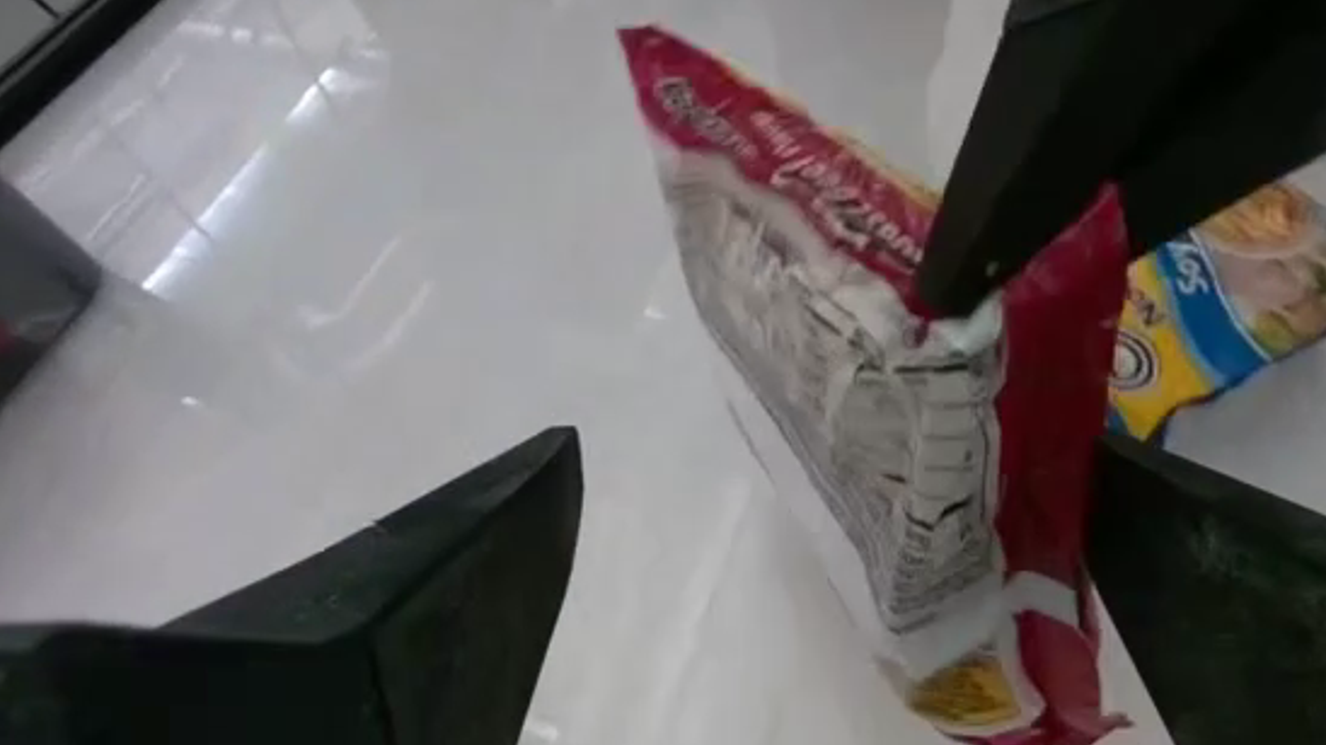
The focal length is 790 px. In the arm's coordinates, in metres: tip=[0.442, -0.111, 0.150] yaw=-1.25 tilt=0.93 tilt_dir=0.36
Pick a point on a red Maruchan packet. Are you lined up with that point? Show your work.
Red Maruchan packet: at (925, 422)
Where the gripper would land if lowered vertically: (829, 472)
Error right in the image: about 0.010 m
Error up in the image: about -0.002 m
Image right, in the arm's axes = (cos(yaw), sin(yaw)) = (cos(-1.25), sin(-1.25)) = (0.315, -0.949)
Image up, in the arm's axes = (-sin(yaw), cos(yaw)) = (0.949, 0.315)
Move = error right * image right + error up * image up = 0.010 * (0.315, -0.949) + (-0.002) * (0.949, 0.315) = (0.001, -0.010) m
Goal = tip + move = (0.442, -0.111) + (0.001, -0.010) = (0.443, -0.121) m
Length of the move = sqrt(0.001^2 + (-0.010)^2) = 0.010 m
Lined up (within 0.02 m)? 0.010 < 0.02, so yes
